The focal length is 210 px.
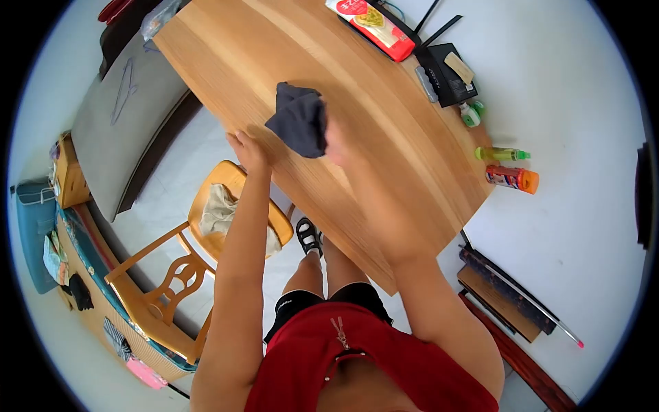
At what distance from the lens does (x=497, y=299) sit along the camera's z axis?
1.030 metres

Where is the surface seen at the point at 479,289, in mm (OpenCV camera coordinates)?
(1151, 729, 1202)

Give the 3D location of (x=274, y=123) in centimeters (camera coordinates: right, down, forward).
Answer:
(-11.0, -13.9, 38.7)

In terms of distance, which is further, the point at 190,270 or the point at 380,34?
the point at 190,270

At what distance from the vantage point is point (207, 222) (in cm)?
76.1

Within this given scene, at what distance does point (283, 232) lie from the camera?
847 mm

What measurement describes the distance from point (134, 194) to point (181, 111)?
0.630m

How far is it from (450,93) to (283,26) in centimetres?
47.8

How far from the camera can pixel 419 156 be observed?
0.523 m

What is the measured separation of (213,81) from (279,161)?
0.287 meters

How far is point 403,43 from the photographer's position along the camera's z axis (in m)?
0.409

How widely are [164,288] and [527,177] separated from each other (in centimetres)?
123.4

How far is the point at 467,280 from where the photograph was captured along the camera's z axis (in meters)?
1.349

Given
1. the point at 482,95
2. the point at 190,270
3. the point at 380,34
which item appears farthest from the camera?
the point at 190,270

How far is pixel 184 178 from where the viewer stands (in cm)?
121.5

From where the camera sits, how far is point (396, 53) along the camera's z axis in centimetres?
42.8

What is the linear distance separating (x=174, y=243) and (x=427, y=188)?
237.6cm

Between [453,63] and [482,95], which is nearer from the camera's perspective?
[453,63]

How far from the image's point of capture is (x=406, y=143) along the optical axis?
0.511 m

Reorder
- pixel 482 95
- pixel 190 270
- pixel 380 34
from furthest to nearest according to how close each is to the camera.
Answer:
pixel 190 270 > pixel 482 95 > pixel 380 34

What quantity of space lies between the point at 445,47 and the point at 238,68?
1.828 ft

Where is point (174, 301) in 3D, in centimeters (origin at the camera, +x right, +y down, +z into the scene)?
(-55.2, 37.6, 52.2)
